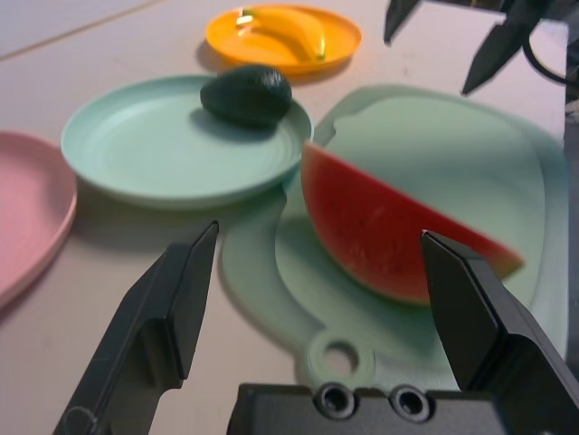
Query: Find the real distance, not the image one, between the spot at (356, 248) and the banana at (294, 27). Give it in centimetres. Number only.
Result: 37.7
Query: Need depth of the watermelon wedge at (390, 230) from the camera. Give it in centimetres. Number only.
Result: 17.7
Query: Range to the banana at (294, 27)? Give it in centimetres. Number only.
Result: 46.0
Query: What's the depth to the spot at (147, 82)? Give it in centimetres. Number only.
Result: 32.6
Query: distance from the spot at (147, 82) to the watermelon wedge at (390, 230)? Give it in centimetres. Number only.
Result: 26.9
